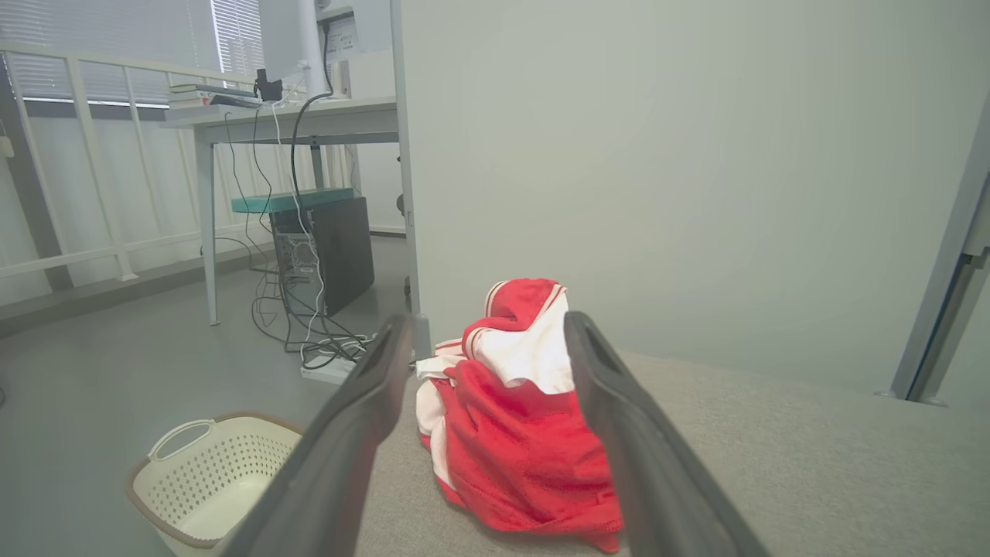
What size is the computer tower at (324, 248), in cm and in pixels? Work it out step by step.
True span ≈ 43.3 cm
Endpoints: (317, 205), (336, 313)
Span in the image = √((336 - 317)² + (313 - 205)²) = 110 px
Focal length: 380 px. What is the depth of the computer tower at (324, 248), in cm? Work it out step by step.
Depth = focal length · true span / span in the image = 380 · 43.3 / 110 = 149.6 cm
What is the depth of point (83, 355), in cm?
123.9
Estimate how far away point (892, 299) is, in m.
0.577
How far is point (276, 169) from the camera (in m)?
2.087
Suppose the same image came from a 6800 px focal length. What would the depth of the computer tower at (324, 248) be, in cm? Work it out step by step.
Depth = focal length · true span / span in the image = 6800 · 43.3 / 110 = 2676.7 cm
